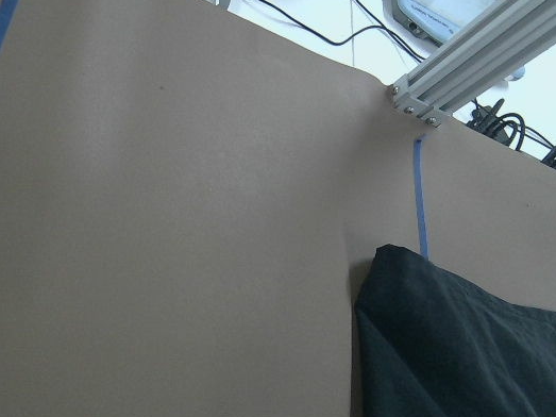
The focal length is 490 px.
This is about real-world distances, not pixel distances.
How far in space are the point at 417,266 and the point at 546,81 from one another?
819mm

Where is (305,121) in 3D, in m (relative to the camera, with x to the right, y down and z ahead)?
(0.026, -0.081, 0.471)

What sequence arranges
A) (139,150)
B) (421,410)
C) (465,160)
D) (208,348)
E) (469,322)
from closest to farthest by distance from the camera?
(208,348) < (139,150) < (421,410) < (469,322) < (465,160)

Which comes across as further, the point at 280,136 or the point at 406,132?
the point at 406,132

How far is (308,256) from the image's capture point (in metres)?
0.411

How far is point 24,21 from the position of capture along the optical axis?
357 mm

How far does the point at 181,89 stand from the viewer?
0.408 m

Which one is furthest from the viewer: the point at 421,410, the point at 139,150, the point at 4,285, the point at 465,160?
the point at 465,160

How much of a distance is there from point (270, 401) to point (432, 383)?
0.147 metres

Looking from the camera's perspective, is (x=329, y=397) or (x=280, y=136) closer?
(x=329, y=397)

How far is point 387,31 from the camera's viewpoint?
2.647ft

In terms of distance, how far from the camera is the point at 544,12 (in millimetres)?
430

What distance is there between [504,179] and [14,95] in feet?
1.758

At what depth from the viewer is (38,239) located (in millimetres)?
303

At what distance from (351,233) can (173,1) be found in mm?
260

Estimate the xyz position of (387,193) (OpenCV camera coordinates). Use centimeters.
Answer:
(10.7, -1.5, 49.3)

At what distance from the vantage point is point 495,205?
0.583 meters

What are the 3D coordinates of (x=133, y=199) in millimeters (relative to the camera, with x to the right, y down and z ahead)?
(-103, -6, 347)

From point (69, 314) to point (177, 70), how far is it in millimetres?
220

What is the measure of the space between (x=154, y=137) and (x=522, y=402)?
39.1 cm

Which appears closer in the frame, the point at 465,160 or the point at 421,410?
the point at 421,410

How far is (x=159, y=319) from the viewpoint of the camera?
323mm

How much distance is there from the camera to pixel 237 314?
355mm
